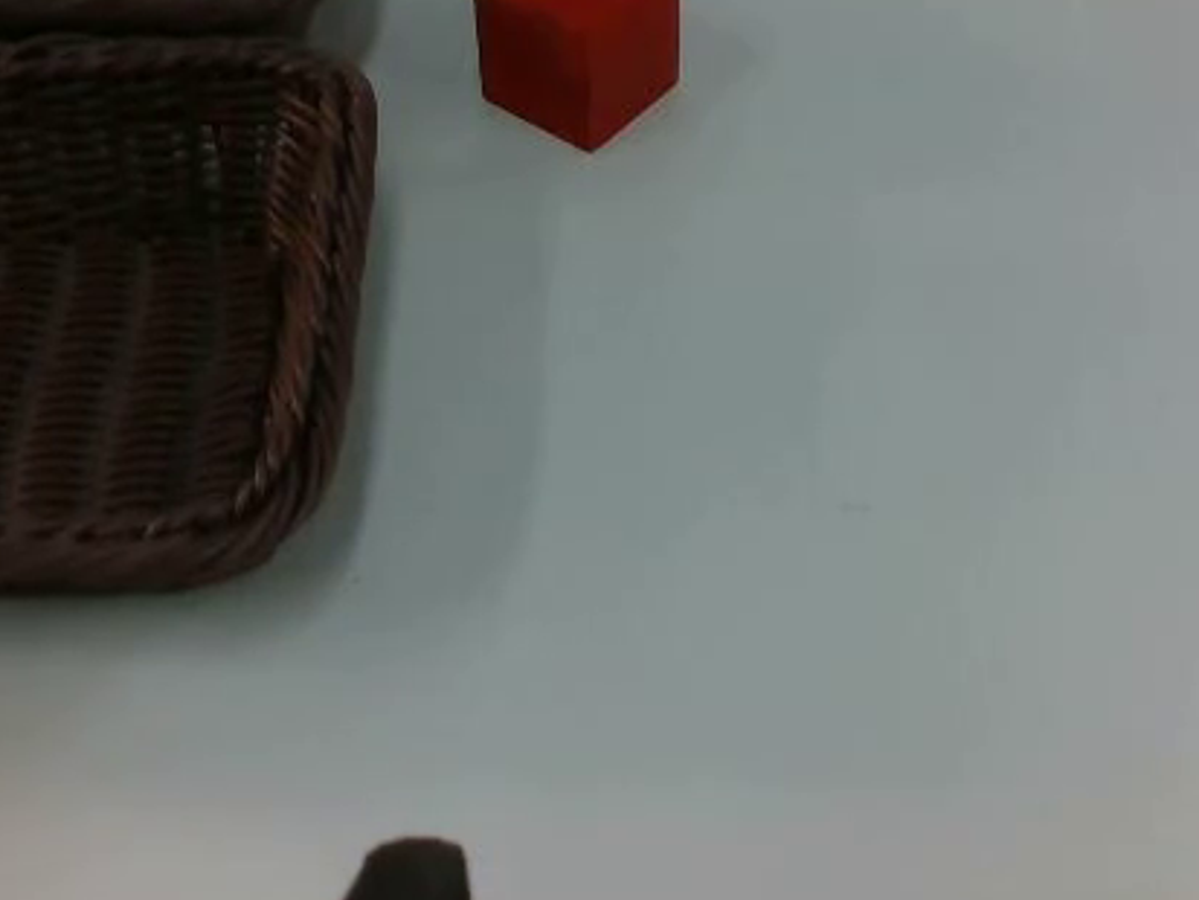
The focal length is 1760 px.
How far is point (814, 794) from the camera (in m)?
0.434
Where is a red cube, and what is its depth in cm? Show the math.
Pixel: (579, 33)
Endpoints: (477, 33), (680, 33)
Apparent size = 680 − 477 = 203 px
Real size ≈ 6.8 cm
Depth = focal length × real size ÷ apparent size = 1760 × 6.8 ÷ 203 = 59.0 cm
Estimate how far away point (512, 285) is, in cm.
55.4
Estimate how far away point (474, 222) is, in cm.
57.3
